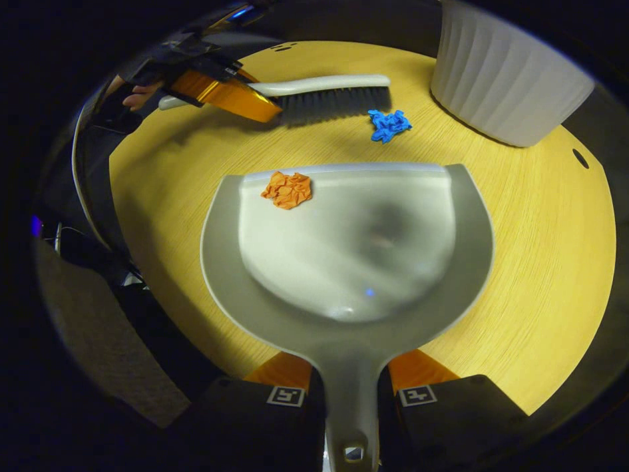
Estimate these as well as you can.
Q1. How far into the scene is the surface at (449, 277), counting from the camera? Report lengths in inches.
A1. Somewhere near 5.1 inches.

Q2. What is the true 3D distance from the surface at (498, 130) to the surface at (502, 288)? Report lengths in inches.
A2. Looks like 7.8 inches.

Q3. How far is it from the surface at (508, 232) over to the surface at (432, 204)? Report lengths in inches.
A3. Estimated: 3.5 inches.

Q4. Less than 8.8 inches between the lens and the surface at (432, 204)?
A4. yep

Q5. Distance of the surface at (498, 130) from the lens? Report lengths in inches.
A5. Depth: 5.6 inches.

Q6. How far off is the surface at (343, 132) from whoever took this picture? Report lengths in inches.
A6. Maybe 8.3 inches.

